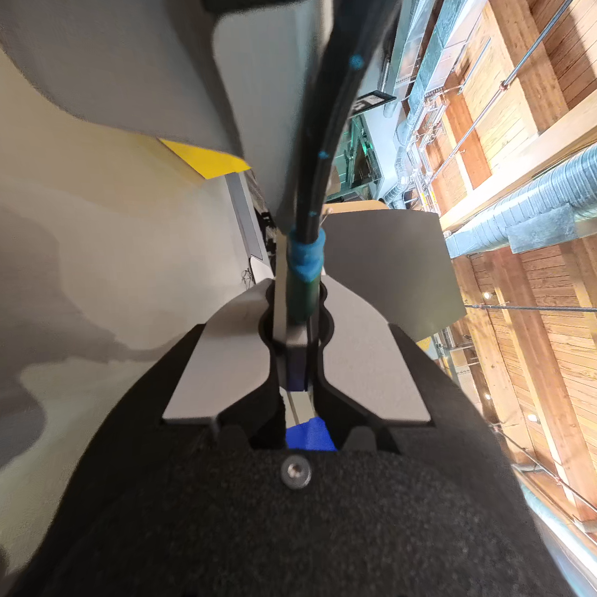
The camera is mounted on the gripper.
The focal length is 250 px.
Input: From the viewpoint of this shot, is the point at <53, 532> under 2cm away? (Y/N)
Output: N
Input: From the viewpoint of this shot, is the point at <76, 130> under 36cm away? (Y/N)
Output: Y
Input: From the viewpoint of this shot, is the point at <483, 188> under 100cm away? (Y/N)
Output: N
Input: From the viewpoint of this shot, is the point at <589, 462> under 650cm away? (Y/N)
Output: Y
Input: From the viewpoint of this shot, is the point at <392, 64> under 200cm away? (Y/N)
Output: N
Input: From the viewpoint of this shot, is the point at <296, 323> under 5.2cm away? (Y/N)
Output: N
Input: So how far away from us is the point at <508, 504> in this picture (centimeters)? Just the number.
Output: 4.8
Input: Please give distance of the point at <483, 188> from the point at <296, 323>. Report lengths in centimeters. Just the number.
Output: 401.8
